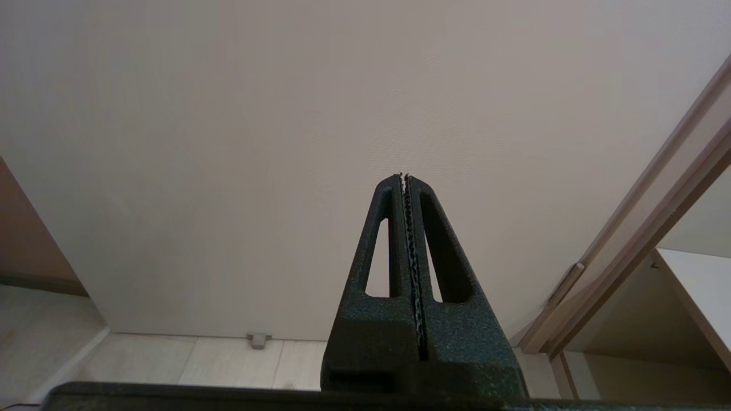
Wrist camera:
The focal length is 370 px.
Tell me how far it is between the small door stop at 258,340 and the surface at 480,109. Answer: 68.9 centimeters
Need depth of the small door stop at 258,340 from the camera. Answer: 83.9 centimeters
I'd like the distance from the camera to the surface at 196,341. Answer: 84.9 centimeters
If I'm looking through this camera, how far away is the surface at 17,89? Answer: 46.3 centimeters
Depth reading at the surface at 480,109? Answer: 48.3 centimeters
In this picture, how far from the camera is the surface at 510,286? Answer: 74.5 centimeters
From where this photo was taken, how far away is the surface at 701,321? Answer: 52.7 centimeters
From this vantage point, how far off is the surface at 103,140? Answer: 51.1 centimeters
